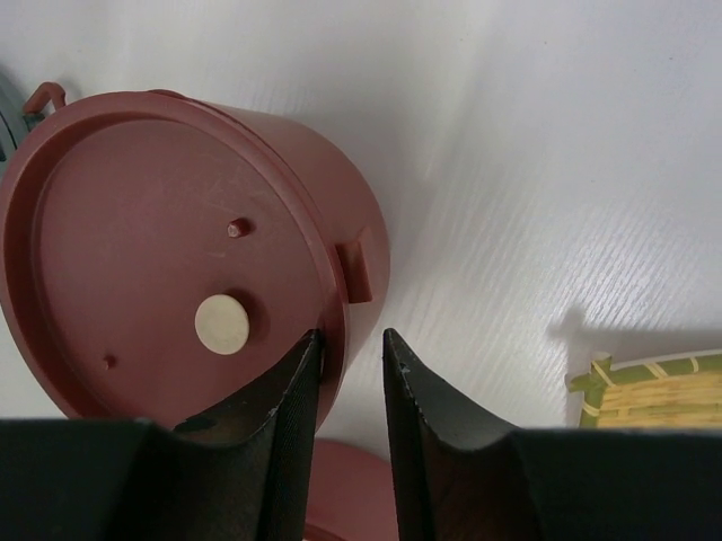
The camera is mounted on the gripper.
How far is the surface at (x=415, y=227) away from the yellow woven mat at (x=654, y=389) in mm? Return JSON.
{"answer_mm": 133}

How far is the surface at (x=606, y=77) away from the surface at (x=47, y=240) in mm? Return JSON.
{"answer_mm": 237}

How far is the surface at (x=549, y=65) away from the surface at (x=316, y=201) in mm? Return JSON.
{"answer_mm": 129}

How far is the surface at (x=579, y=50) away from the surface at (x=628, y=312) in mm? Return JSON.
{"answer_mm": 120}

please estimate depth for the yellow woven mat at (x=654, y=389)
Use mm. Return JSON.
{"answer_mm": 199}

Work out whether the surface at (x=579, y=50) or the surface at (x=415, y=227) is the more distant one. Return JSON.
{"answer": "surface at (x=415, y=227)"}

